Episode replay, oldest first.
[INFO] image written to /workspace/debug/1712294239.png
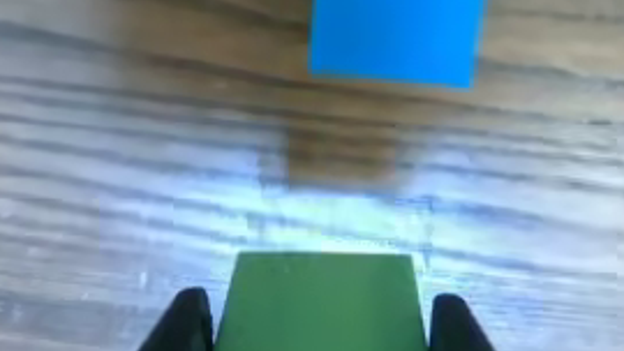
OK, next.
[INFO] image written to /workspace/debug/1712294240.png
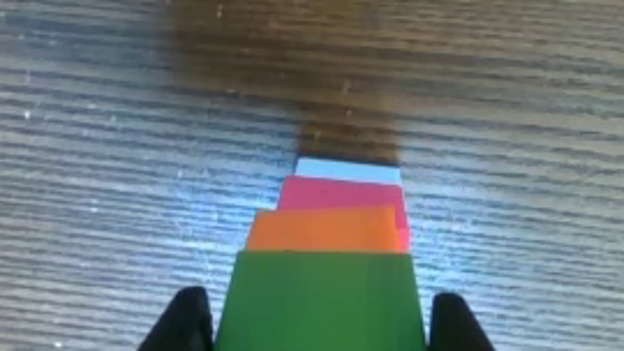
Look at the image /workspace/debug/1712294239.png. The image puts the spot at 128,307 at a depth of 17 centimetres.
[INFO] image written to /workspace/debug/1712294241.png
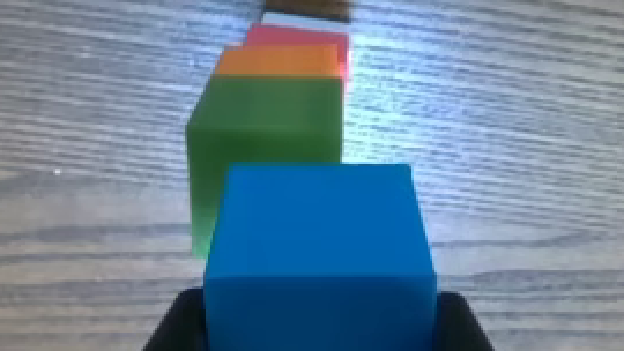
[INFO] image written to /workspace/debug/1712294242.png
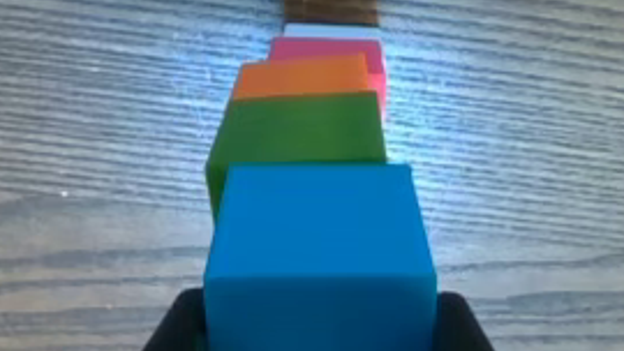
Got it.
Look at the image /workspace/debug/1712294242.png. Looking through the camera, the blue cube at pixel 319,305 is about 9 centimetres away.
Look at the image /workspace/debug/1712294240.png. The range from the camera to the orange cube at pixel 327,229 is 12 centimetres.
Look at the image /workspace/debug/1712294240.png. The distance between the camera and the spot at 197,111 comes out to 19 centimetres.
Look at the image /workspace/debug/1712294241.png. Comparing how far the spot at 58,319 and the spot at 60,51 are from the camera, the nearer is the spot at 60,51.
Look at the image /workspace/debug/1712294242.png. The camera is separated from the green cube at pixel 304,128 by 12 centimetres.
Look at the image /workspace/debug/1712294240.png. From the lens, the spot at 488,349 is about 8 centimetres away.
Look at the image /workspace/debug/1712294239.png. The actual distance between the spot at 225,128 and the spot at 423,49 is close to 5 centimetres.
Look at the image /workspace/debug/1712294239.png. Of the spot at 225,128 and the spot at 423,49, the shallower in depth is the spot at 423,49.
